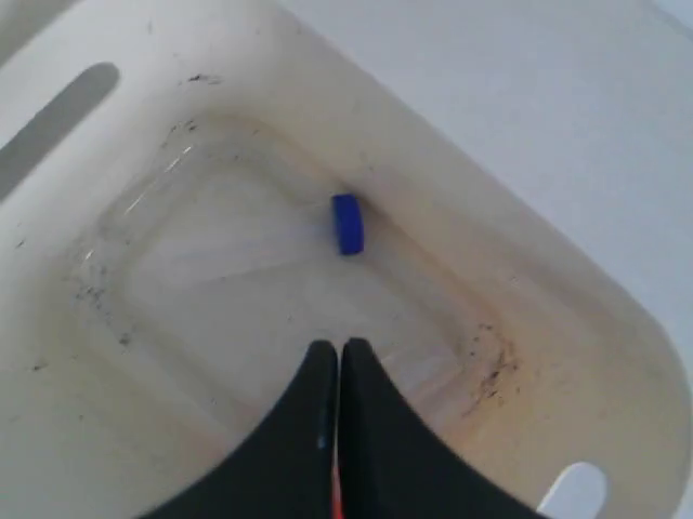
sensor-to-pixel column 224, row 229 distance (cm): 30.7
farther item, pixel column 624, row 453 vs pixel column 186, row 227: pixel column 186, row 227
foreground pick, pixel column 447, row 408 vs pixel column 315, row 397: pixel column 315, row 397
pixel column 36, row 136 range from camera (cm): 20.2
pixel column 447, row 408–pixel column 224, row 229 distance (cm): 16.2
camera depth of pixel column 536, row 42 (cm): 33.7
